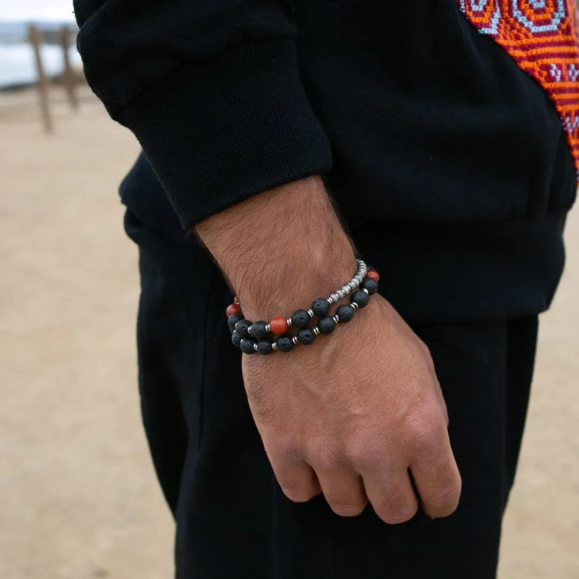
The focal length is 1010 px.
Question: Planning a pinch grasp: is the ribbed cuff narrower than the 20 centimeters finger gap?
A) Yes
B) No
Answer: A

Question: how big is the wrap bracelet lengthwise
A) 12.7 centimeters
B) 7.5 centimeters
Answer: B

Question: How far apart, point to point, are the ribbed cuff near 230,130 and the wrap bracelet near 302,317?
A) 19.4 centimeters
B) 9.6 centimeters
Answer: B

